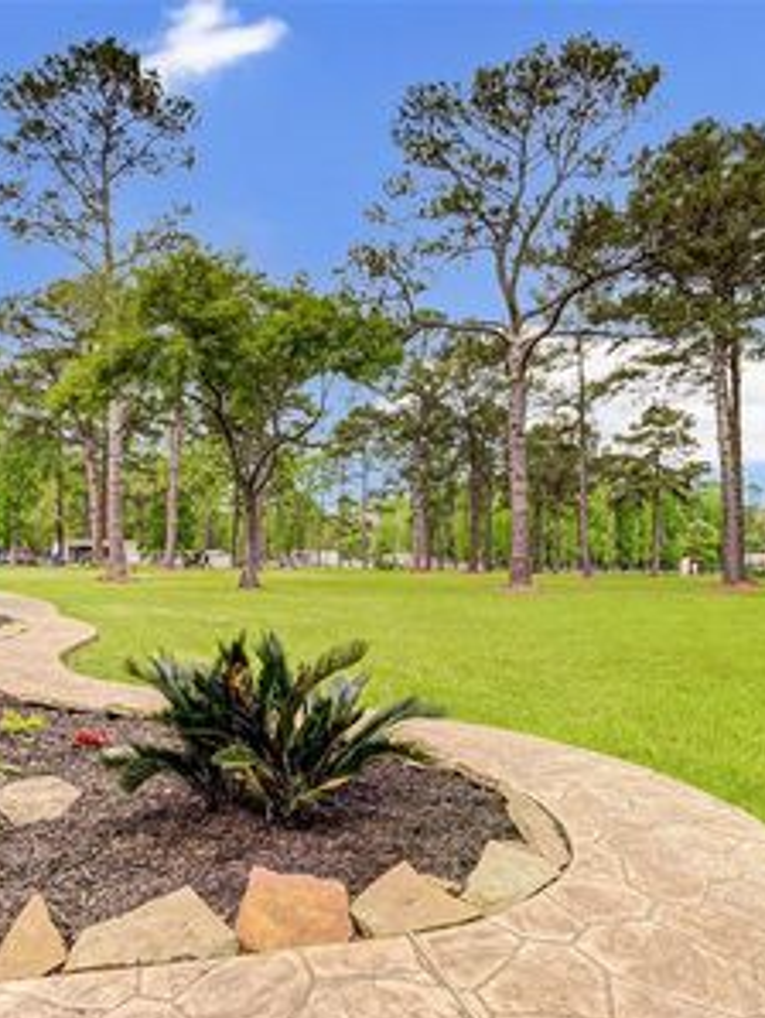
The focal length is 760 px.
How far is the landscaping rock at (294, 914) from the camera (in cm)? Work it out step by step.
Opposite edges: (235, 919), (352, 918)
True size ≈ 32.1 cm
Apparent size = √((352 - 235)² + (919 - 918)²) = 117 px
Depth = focal length × true size / apparent size = 760 × 32.1 / 117 = 208.5 cm
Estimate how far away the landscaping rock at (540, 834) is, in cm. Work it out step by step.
Opposite edges: (503, 793), (569, 850)
True size ≈ 32.4 cm
Apparent size = √((569 - 503)² + (850 - 793)²) = 87 px
Depth = focal length × true size / apparent size = 760 × 32.4 / 87 = 283.0 cm
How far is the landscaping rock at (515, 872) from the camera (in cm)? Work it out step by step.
Opposite edges: (528, 845), (484, 913)
True size ≈ 25.3 cm
Apparent size = √((528 - 484)² + (913 - 845)²) = 81 px
Depth = focal length × true size / apparent size = 760 × 25.3 / 81 = 237.4 cm
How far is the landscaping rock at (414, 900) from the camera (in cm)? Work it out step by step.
Opposite edges: (358, 930), (476, 907)
True size ≈ 34.3 cm
Apparent size = √((476 - 358)² + (930 - 907)²) = 120 px
Depth = focal length × true size / apparent size = 760 × 34.3 / 120 = 217.2 cm
